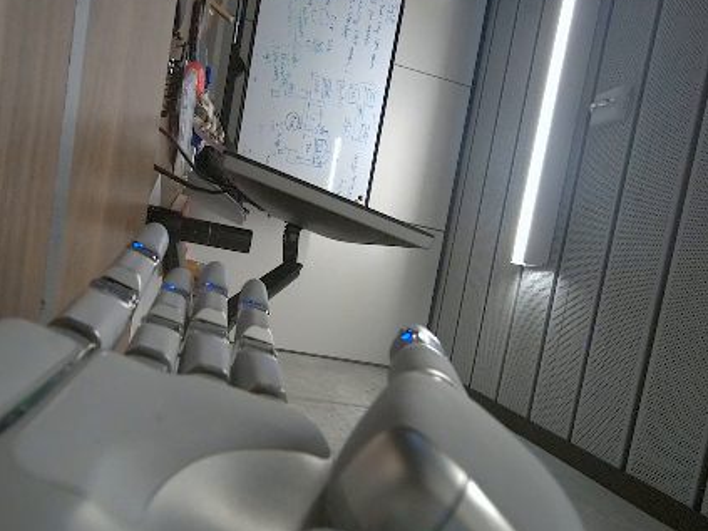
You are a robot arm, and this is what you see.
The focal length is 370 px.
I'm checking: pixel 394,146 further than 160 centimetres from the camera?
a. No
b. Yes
b.
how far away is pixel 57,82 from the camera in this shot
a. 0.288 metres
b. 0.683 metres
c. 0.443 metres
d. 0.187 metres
d.
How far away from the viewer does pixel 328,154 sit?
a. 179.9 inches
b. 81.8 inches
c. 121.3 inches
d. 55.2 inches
b.
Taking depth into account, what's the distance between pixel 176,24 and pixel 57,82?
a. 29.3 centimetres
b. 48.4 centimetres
b.
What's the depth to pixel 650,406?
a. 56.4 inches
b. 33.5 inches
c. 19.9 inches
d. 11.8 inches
a.
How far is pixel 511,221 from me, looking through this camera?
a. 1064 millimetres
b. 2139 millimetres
b.
